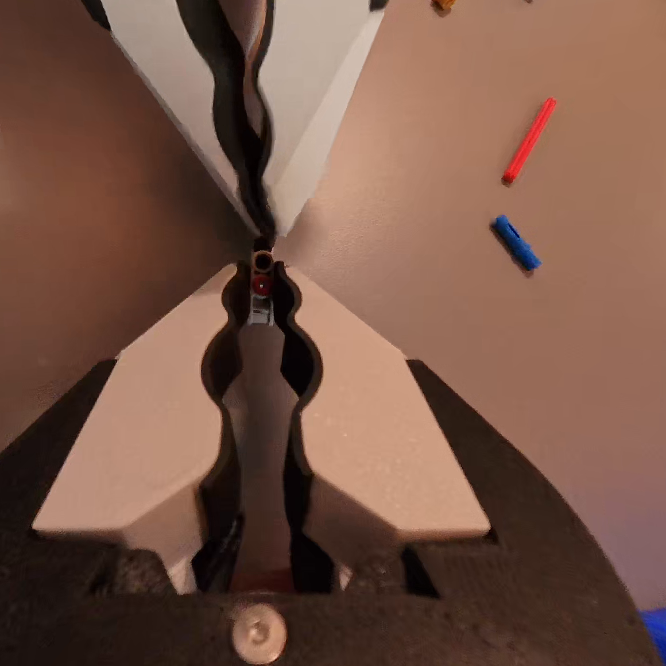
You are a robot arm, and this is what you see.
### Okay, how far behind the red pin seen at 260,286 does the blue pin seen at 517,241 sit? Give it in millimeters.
approximately 44 mm

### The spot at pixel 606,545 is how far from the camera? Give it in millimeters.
approximately 170 mm

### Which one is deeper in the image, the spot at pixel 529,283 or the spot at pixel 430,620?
the spot at pixel 529,283

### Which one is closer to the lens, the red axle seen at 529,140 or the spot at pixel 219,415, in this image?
the spot at pixel 219,415

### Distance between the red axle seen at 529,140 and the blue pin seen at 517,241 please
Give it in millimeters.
approximately 48 mm

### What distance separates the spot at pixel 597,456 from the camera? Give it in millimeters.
approximately 177 mm

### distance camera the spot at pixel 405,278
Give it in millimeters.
approximately 173 mm

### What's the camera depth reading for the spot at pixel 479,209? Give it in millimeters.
approximately 189 mm

